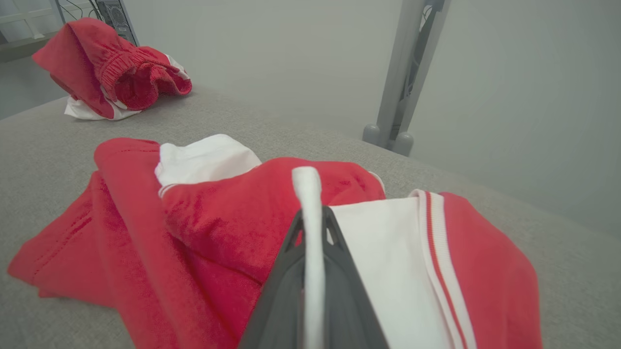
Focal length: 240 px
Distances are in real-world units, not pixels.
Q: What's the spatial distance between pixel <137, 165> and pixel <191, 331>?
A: About 107 mm
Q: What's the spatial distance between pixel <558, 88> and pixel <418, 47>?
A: About 217 mm
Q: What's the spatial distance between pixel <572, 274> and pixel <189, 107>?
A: About 449 mm
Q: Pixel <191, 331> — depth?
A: About 100 mm
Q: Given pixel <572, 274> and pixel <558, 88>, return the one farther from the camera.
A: Pixel <558, 88>
